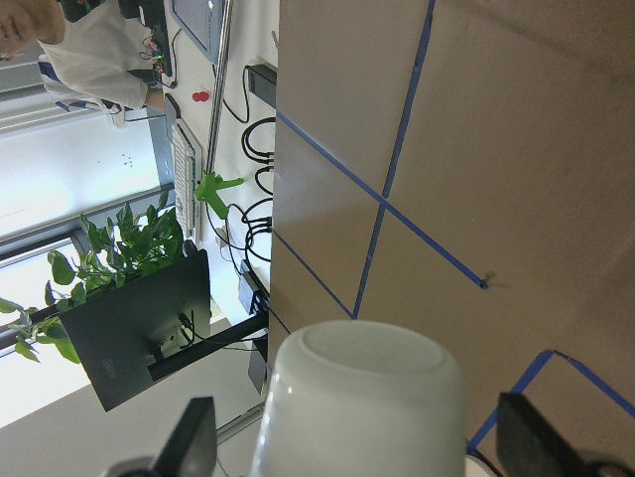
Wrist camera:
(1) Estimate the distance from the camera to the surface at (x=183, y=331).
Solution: 1.157m
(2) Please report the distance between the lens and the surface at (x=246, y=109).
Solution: 0.897m
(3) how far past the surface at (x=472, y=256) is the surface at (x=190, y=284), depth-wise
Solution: 0.579m
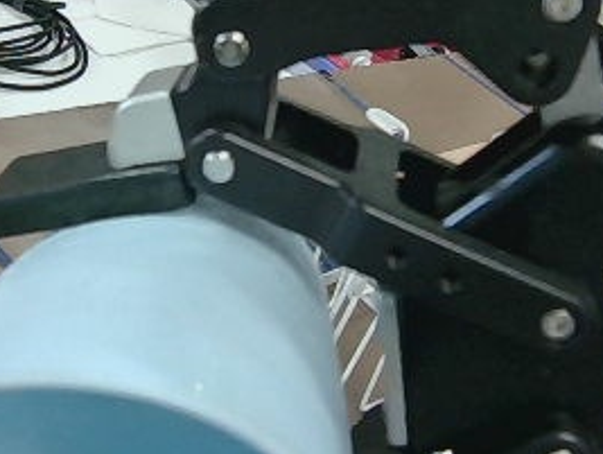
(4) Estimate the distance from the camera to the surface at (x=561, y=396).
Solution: 0.173m
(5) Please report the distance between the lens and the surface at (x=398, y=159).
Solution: 0.189m
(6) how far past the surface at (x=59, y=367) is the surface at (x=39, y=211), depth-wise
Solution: 0.045m
